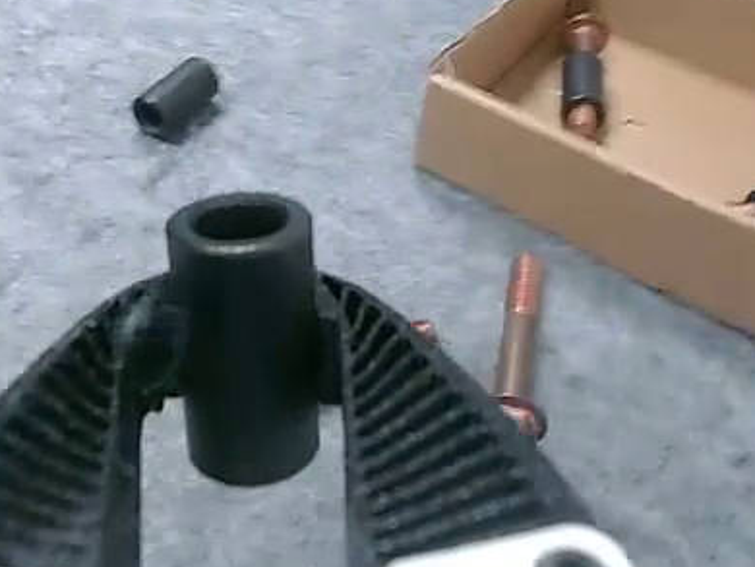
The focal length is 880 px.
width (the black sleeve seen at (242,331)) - 0.019 metres
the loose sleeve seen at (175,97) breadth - 0.022 metres
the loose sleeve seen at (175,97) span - 0.037 metres
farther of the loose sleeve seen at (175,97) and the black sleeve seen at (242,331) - the loose sleeve
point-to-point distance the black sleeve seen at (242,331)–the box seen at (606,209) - 0.193 metres
